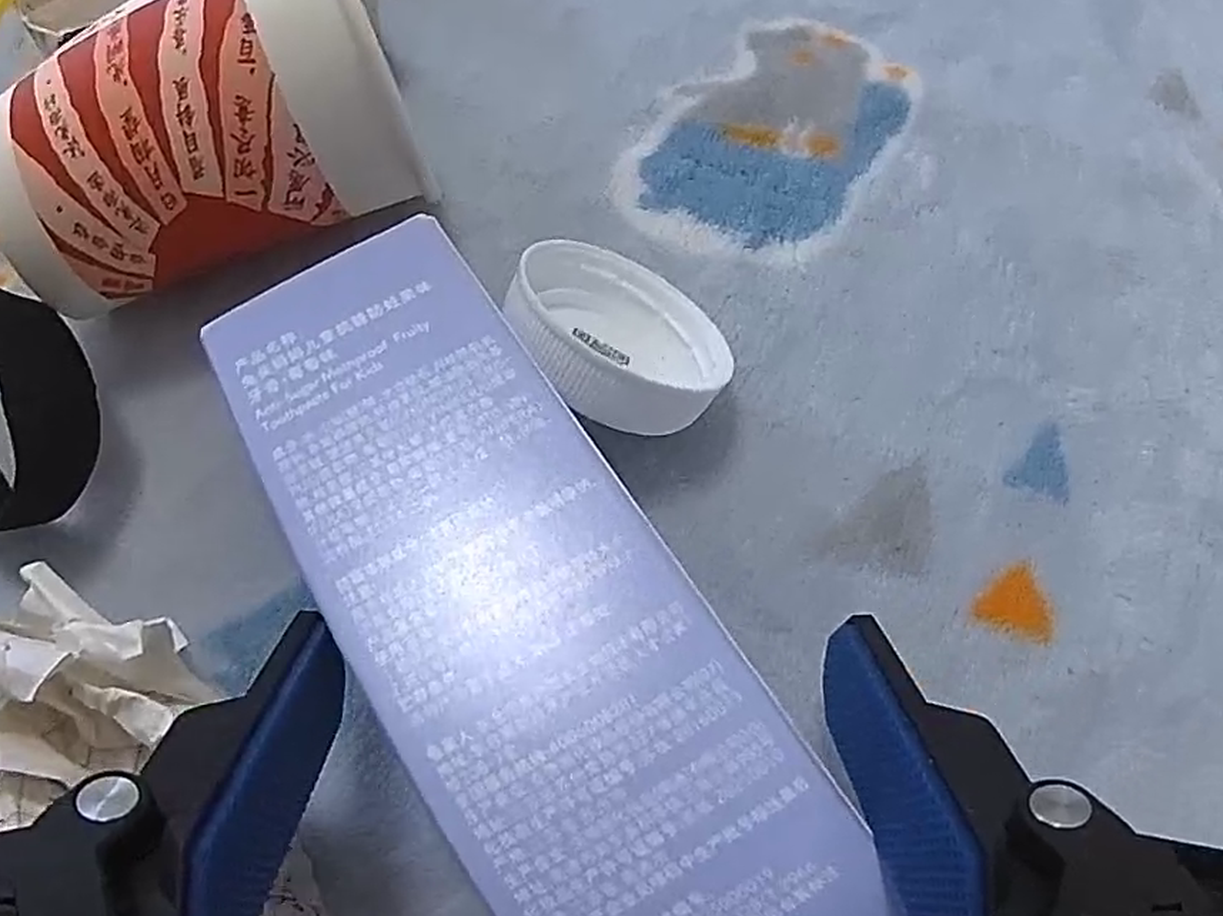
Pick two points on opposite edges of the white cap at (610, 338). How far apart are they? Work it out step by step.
True span: about 4.1 cm
Endpoints: (515, 263), (706, 414)
Span in pixels = sqrt((706 - 515)^2 + (414 - 263)^2) = 243 px
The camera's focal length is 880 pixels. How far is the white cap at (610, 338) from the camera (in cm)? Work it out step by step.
Distance = focal length * true span / span in pixels = 880 * 4.1 / 243 = 14.8 cm
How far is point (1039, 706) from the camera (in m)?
0.128
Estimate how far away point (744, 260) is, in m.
0.175
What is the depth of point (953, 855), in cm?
7.2
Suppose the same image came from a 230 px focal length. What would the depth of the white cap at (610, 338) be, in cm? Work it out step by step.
Distance = focal length * true span / span in pixels = 230 * 4.1 / 243 = 3.9 cm
